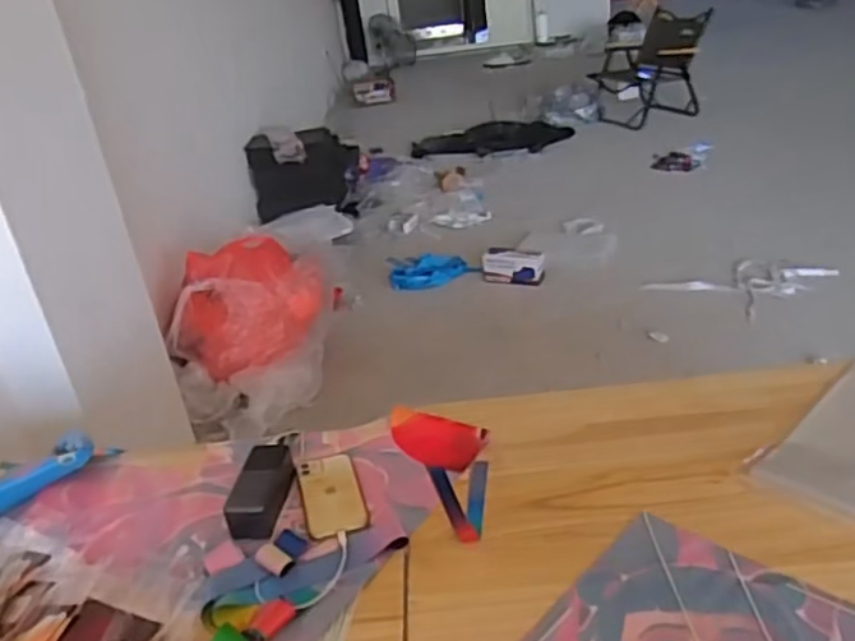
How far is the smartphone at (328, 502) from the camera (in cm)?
101.5
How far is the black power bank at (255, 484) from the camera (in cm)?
100.8
